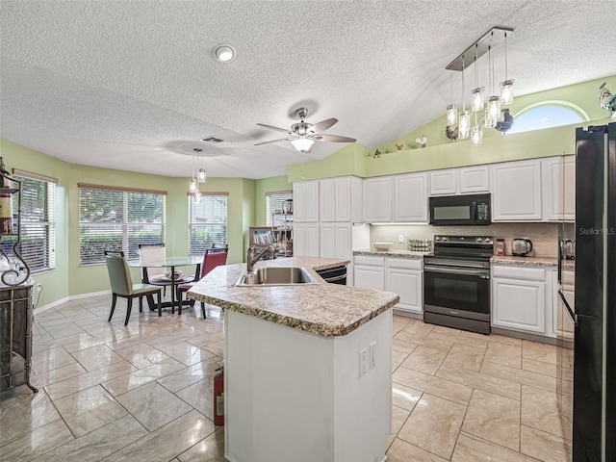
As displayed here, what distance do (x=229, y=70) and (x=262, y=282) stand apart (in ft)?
6.67

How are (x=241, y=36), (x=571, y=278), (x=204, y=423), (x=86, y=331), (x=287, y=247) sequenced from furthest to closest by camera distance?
(x=287, y=247) → (x=86, y=331) → (x=241, y=36) → (x=204, y=423) → (x=571, y=278)

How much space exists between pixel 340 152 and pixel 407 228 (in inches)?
67.0

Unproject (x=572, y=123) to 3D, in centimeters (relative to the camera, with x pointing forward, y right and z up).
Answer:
(347, 321, 130)

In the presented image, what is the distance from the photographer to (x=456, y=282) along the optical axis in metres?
3.70

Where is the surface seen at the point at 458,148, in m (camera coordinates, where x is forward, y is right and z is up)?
(4.00, 2.10, 1.15)

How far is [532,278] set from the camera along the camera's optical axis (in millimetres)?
3271

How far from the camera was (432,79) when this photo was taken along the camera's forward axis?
3568mm

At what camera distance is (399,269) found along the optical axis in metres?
4.20

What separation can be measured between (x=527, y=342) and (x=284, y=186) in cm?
507

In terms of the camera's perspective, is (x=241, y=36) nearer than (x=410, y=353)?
Yes

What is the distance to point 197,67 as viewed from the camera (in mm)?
2596

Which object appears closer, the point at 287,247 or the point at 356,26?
the point at 356,26

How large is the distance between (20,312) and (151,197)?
4.34 m

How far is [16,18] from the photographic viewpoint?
74.7 inches

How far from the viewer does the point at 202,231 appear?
6.72 m

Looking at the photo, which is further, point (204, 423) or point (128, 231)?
point (128, 231)

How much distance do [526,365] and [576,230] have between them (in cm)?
199

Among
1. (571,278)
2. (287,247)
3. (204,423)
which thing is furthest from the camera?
(287,247)

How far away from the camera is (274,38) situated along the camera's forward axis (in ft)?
7.98

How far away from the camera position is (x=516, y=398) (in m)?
2.21

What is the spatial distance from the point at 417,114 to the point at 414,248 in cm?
207

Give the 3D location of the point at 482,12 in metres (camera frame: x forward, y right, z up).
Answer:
(2.50, 1.53, 1.92)
